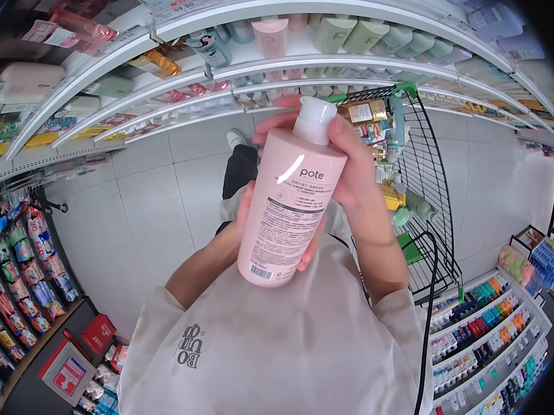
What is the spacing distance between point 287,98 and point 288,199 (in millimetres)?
981

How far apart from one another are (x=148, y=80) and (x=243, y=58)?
0.30m

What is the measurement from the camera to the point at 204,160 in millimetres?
1396

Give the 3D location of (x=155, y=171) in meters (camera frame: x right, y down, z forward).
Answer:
(-0.896, -0.275, 1.380)

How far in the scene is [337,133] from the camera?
0.547 ft

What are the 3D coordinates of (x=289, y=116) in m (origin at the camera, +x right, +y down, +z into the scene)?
(0.014, -0.091, 0.199)

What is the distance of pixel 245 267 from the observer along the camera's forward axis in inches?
9.82

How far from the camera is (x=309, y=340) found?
187 millimetres

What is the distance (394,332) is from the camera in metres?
0.23

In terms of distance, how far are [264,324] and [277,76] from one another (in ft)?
2.78

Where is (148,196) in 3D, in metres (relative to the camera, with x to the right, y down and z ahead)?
(-0.999, -0.094, 1.446)

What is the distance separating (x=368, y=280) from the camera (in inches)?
13.19

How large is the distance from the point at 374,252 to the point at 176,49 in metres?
0.69

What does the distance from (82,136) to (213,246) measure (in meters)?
1.06

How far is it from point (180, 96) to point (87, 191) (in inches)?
65.68

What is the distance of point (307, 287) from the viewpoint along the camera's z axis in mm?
254

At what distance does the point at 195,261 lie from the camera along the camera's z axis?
33.1cm

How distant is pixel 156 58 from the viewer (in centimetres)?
38.8
